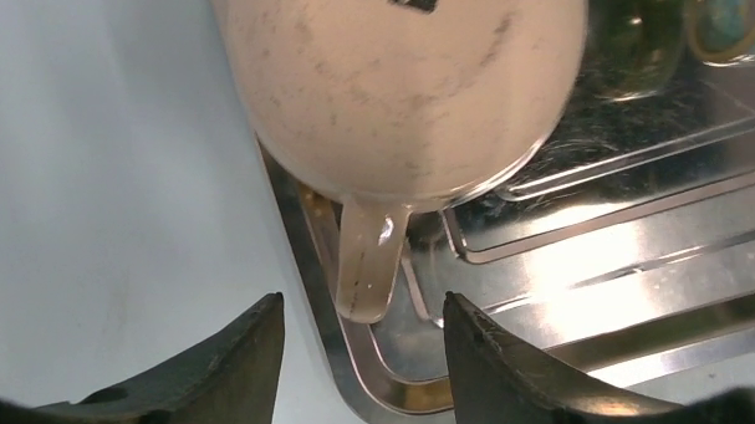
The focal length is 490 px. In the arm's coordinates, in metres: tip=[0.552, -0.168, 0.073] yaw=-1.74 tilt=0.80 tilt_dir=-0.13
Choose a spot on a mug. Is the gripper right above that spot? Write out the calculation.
Mug: pixel (403, 76)
Where the gripper would land: (364, 304)
Error right in the picture ≈ 0.012 m
Error up in the picture ≈ 0.060 m
Picture right, in the arm's axes = (cos(yaw), sin(yaw)) = (cos(-1.74), sin(-1.74)) = (-0.168, -0.986)
Picture up, in the arm's axes = (-sin(yaw), cos(yaw)) = (0.986, -0.168)
Move = error right * picture right + error up * picture up = 0.012 * (-0.168, -0.986) + 0.060 * (0.986, -0.168) = (0.057, -0.022) m
New position = tip + move = (0.552, -0.168) + (0.057, -0.022) = (0.609, -0.190) m
Distance to move = sqrt(0.057^2 + (-0.022)^2) = 0.061 m
Lined up (within 0.02 m)? 0.061 >= 0.02, so no
